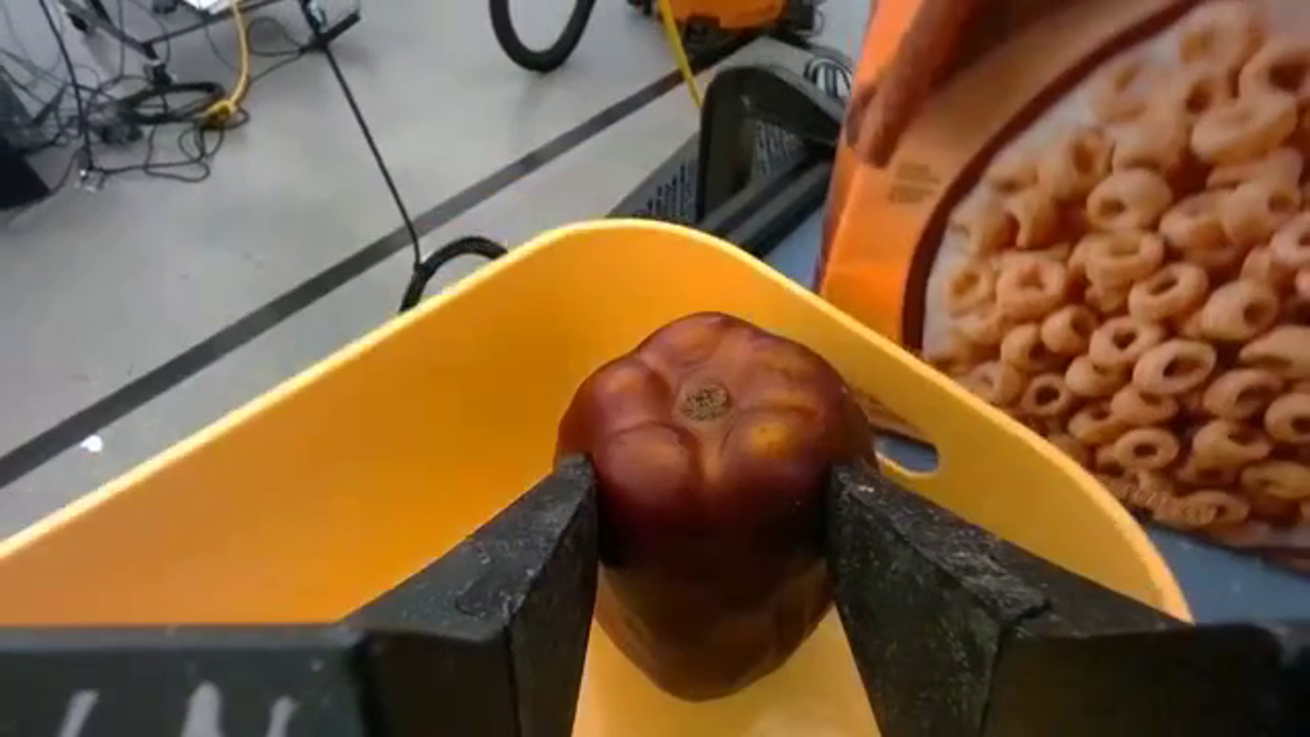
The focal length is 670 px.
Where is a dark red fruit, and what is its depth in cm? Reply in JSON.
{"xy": [705, 521], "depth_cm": 9.3}
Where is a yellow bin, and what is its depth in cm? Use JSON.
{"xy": [410, 451], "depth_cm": 14.7}
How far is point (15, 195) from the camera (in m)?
1.675
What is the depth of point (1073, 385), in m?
0.170
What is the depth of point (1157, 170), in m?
0.132
